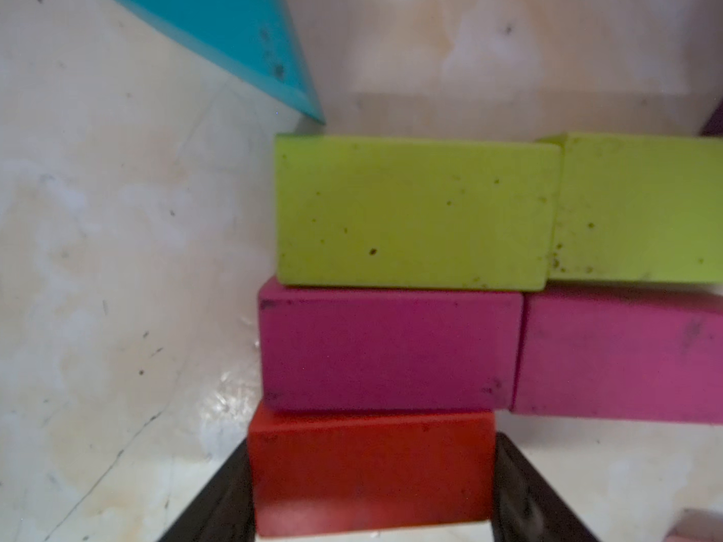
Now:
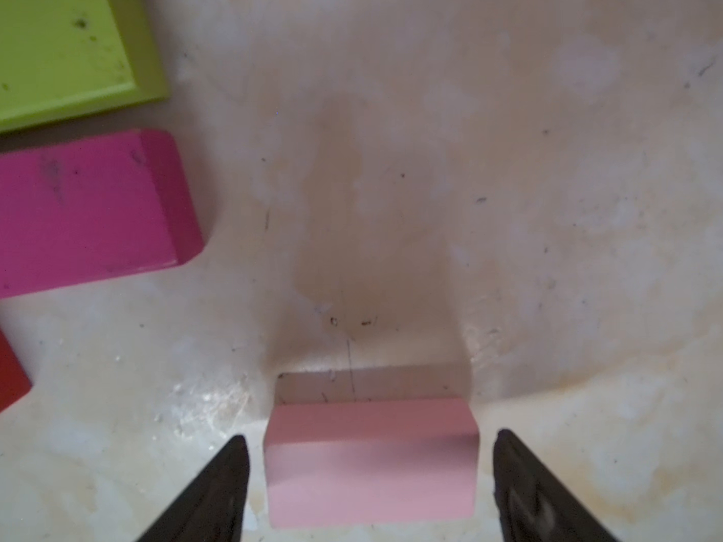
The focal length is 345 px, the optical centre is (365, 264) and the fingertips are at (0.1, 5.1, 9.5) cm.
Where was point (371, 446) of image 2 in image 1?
out of view
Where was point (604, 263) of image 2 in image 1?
out of view
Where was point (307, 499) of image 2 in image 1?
out of view
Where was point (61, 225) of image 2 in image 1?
[669, 374]
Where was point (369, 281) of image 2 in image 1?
out of view
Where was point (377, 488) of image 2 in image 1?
out of view
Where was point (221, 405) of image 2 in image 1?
[623, 519]
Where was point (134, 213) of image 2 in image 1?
out of view
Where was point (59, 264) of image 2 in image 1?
[647, 404]
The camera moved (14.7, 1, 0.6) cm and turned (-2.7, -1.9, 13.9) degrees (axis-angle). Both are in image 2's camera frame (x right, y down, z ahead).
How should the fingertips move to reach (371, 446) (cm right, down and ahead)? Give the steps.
In image 1: out of view, so can't triangulate
Depth ≈ 9.3 cm
Right of the camera ≈ 0.1 cm
Down from the camera ≈ 4.6 cm
From the fingertips = (right, down, depth) − fingertips = (0.1, 4.6, 9.3) − (0.1, 5.1, 9.5) = (0.0, -0.5, -0.2) cm
Would the fingertips close on that exact spot? yes
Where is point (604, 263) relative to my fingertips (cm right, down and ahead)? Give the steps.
In image 1: out of view, so can't triangulate
Depth ≈ 10.1 cm
Right of the camera = (x − centre x) × depth ÷ focal length = (604 − 365) × 10.1 ÷ 345 = 7.0 cm
Down from the camera = (y − centre y) × depth ÷ focal length = (263 − 264) × 10.1 ÷ 345 = 0.0 cm
From the fingertips = (right, down, depth) − fingertips = (7.0, 0.0, 10.1) − (0.1, 5.1, 9.5) = (6.9, -5.1, 0.6) cm
Would the fingertips close on that exact spot? no
